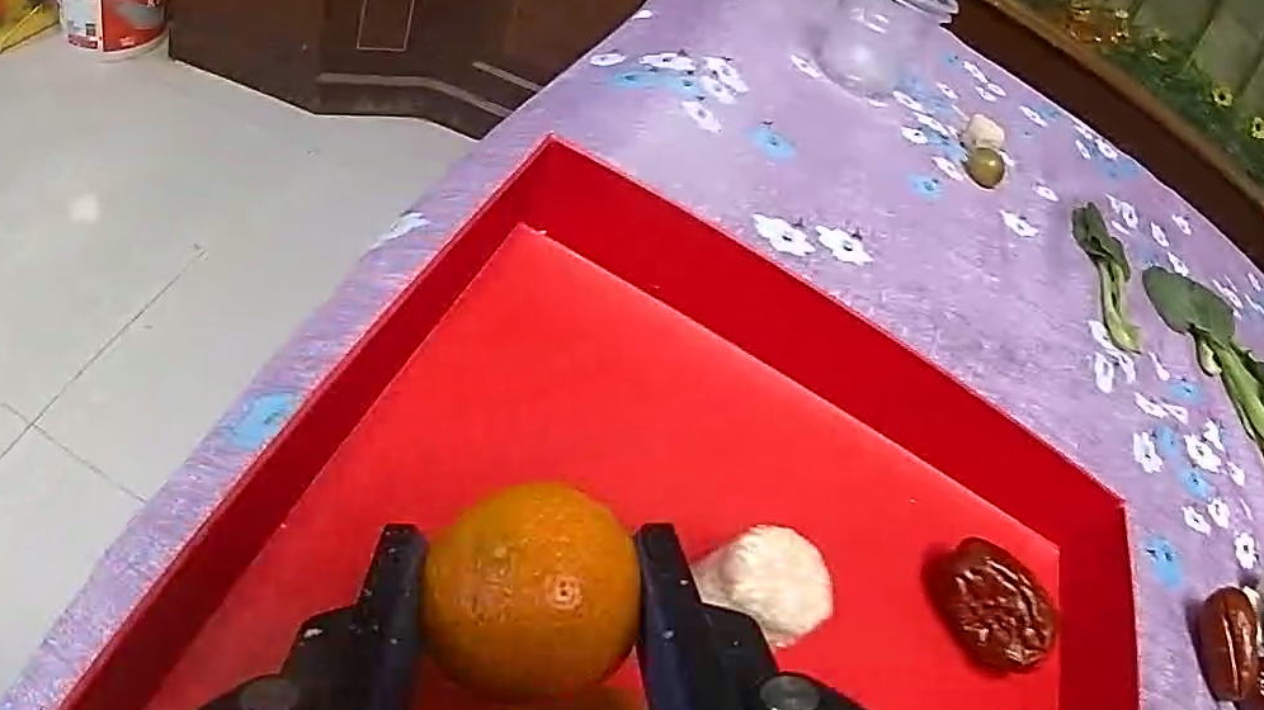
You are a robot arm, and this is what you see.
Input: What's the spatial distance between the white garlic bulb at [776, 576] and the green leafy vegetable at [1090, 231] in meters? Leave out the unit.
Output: 0.429
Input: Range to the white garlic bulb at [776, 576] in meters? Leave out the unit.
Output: 0.150
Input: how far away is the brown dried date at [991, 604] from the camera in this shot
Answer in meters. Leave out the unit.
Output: 0.182
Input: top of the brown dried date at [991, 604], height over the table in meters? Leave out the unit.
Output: 0.031
